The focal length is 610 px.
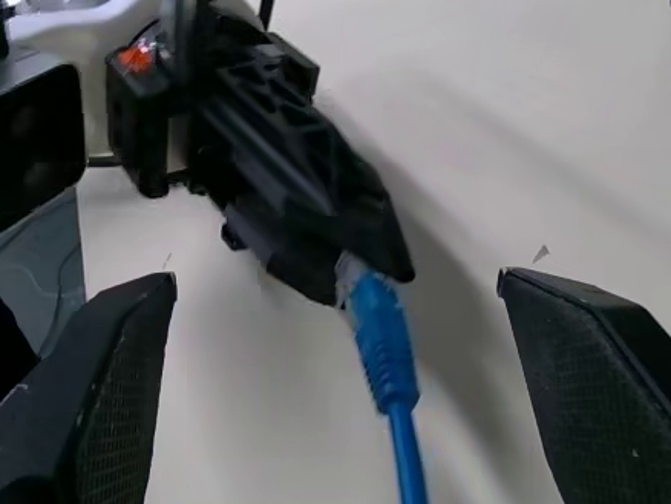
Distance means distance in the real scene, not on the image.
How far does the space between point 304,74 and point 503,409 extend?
11.3 centimetres

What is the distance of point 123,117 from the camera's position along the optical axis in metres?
0.170

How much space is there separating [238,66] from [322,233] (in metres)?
0.060

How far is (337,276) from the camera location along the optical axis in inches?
5.80

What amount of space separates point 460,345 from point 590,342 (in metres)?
0.108

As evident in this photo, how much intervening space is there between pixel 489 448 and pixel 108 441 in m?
0.123

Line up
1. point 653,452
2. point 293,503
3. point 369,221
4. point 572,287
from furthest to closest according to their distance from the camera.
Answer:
1. point 293,503
2. point 369,221
3. point 572,287
4. point 653,452

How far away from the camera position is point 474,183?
0.716 feet

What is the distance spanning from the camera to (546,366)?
0.300 ft

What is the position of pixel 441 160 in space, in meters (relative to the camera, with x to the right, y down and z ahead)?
(0.039, -0.034, 0.230)

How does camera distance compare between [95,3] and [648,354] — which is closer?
[648,354]

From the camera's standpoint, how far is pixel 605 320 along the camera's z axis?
3.03 inches

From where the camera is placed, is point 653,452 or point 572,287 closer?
point 653,452

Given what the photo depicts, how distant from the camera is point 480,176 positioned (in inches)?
8.60

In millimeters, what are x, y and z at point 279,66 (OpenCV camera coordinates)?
(-16, -54, 174)

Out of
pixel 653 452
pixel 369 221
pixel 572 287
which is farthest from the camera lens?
pixel 369 221

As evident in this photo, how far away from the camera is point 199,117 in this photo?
168mm

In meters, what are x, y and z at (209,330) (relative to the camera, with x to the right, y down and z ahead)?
(-0.048, 0.030, 0.226)

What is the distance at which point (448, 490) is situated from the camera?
162 millimetres

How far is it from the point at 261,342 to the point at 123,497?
5.61 inches

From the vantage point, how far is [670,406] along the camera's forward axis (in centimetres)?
6.6

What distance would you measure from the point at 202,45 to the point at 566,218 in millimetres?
122
